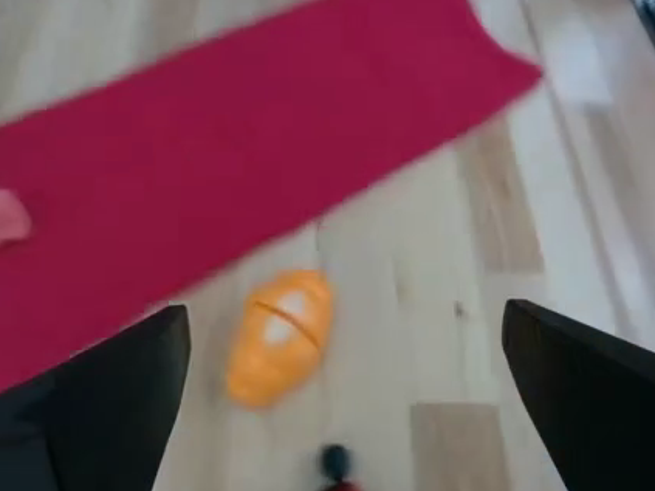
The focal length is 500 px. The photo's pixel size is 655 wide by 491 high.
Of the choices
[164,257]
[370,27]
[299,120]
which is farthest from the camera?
[370,27]

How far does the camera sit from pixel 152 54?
32.8 centimetres

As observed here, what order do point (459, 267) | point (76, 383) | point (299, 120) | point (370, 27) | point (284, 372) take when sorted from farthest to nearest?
1. point (370, 27)
2. point (299, 120)
3. point (459, 267)
4. point (284, 372)
5. point (76, 383)

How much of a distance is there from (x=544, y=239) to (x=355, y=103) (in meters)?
0.141

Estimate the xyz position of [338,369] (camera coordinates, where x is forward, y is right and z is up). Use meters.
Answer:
(0.249, 0.005, -0.061)

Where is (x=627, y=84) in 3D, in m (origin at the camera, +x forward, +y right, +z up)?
(0.368, 0.214, 0.116)

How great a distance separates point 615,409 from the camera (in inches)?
3.00

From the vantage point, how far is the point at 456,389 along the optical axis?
0.252 m

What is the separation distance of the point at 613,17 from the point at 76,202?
0.417 meters

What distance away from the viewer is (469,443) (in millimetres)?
241

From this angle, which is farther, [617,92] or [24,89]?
[617,92]

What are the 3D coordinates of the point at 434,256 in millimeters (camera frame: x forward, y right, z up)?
(284, 59, -6)

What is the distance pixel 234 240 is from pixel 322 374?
0.276 feet

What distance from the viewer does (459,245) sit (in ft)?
0.950

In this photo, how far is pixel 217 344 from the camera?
0.247 m

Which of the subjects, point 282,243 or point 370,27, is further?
point 370,27

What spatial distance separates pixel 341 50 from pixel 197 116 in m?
0.111

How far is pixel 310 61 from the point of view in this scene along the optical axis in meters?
0.333

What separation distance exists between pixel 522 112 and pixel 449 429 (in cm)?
21.6

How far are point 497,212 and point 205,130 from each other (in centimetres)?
18.2

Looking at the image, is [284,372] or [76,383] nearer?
[76,383]

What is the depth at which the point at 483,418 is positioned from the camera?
0.811 ft

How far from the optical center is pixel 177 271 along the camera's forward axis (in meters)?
0.257
